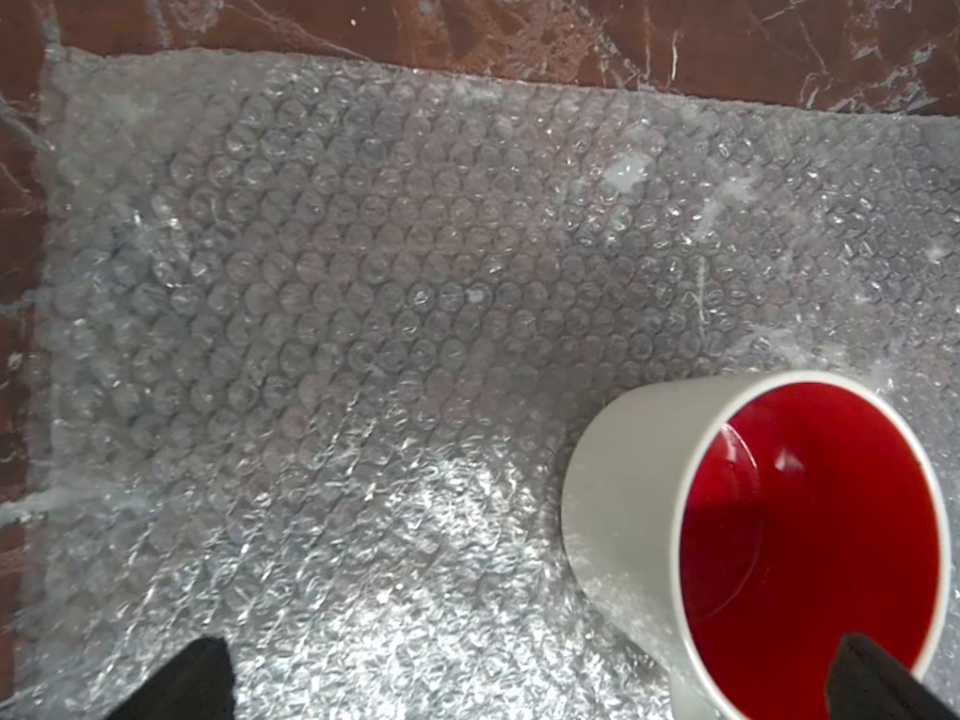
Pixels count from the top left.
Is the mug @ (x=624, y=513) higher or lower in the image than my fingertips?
higher
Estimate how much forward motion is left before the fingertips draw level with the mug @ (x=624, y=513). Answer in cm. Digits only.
7.0
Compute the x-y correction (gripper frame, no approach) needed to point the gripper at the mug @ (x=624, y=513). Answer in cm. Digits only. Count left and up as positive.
[-2.7, -3.9]
